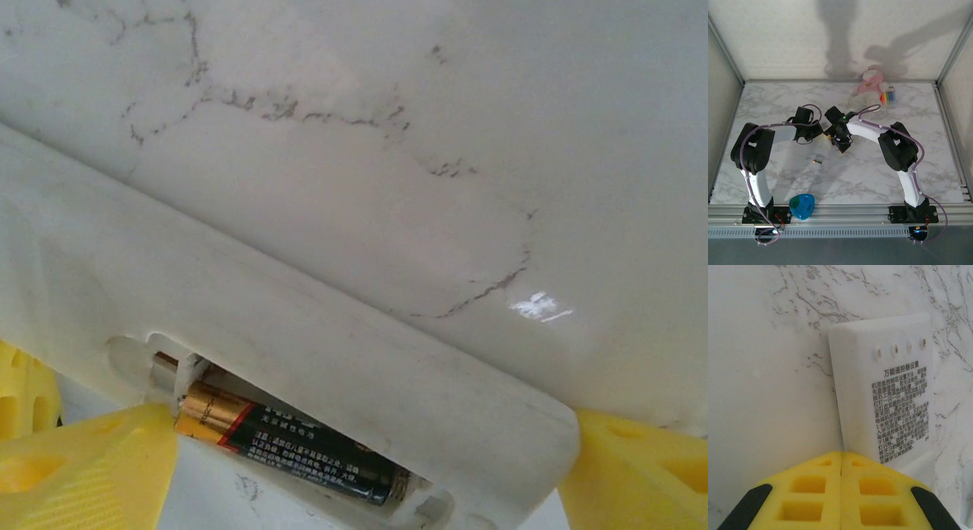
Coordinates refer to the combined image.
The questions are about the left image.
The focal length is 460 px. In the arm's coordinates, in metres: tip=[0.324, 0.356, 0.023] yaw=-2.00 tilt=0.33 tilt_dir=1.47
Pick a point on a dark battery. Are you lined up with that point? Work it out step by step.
Dark battery: pixel (302, 442)
Where the gripper would land: (362, 431)
Error right in the image ≈ -0.010 m
Error up in the image ≈ 0.004 m
Image right, in the arm's axes = (cos(yaw), sin(yaw)) = (cos(-2.00), sin(-2.00)) = (-0.416, -0.909)
Image up, in the arm's axes = (-sin(yaw), cos(yaw)) = (0.909, -0.416)
Move = error right × image right + error up × image up = -0.010 × (-0.416, -0.909) + 0.004 × (0.909, -0.416) = (0.008, 0.007) m
New position = tip + move = (0.324, 0.356) + (0.008, 0.007) = (0.332, 0.363) m
Length of the move = √(0.008² + 0.007²) = 0.011 m
Lined up (within 0.02 m)? 0.011 < 0.02, so yes
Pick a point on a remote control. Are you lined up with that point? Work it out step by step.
Remote control: pixel (337, 320)
Where the gripper would land: (362, 431)
Error right in the image ≈ -0.004 m
Error up in the image ≈ 0.029 m
Image right, in the arm's axes = (cos(yaw), sin(yaw)) = (cos(-2.00), sin(-2.00)) = (-0.416, -0.909)
Image up, in the arm's axes = (-sin(yaw), cos(yaw)) = (0.909, -0.416)
Move = error right × image right + error up × image up = -0.004 × (-0.416, -0.909) + 0.029 × (0.909, -0.416) = (0.028, -0.008) m
New position = tip + move = (0.324, 0.356) + (0.028, -0.008) = (0.352, 0.348) m
Length of the move = √(0.028² + (-0.008)²) = 0.029 m
Lined up (within 0.02 m)? 0.029 ≥ 0.02, so no
